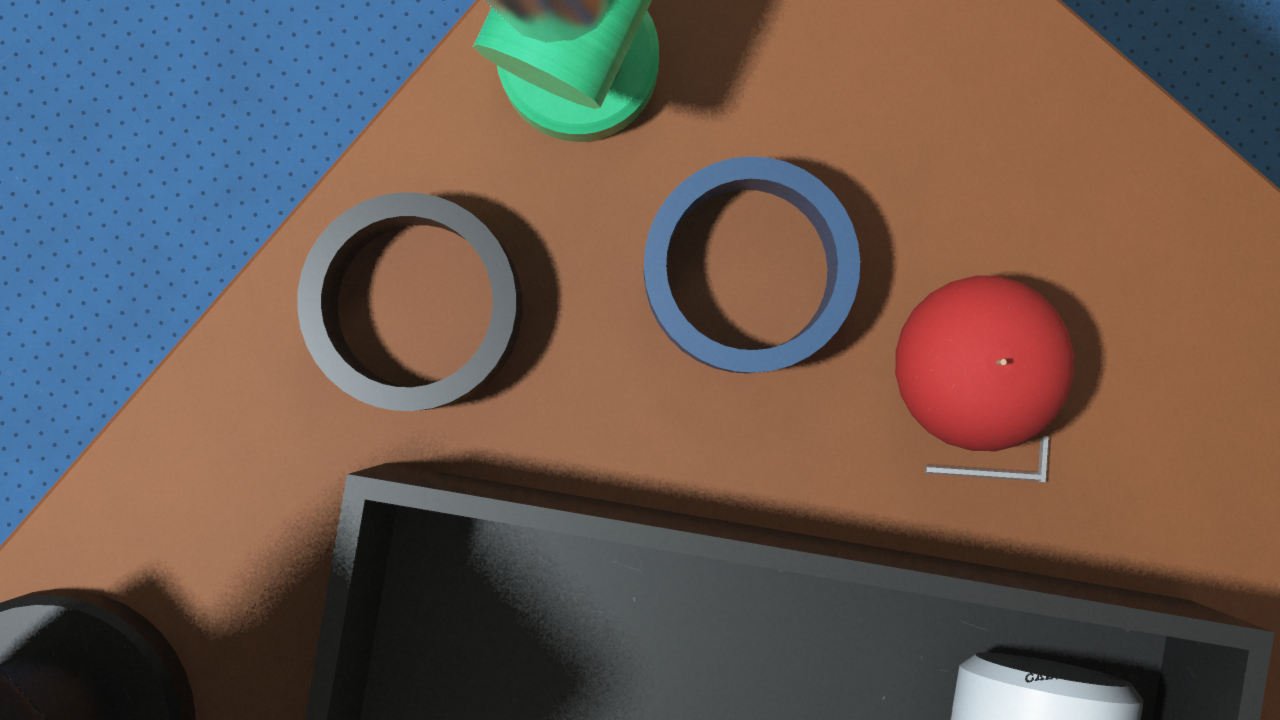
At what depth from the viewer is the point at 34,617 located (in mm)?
865

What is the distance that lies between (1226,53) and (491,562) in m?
1.06

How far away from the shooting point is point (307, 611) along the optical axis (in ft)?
2.95

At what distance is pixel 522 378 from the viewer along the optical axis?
35.51 inches

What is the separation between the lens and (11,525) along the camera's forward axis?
1.69m

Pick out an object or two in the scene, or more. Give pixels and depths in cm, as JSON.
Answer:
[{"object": "hex key", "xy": [999, 473], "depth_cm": 89.8}]

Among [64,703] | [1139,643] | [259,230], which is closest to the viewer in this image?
[64,703]

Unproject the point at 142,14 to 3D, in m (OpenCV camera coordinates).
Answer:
(-0.438, -0.304, 1.700)

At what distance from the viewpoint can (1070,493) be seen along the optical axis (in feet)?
2.96

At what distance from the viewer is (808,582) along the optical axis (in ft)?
2.94

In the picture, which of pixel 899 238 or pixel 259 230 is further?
pixel 259 230

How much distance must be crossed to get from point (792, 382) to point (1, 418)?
101.4cm

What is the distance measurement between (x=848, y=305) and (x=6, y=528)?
3.521 ft

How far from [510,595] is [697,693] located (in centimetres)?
9.8

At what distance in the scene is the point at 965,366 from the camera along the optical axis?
0.83 m

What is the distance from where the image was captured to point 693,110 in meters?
0.90

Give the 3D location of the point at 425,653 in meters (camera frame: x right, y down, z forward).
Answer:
(-0.100, 0.136, 0.897)

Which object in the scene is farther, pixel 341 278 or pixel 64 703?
pixel 341 278
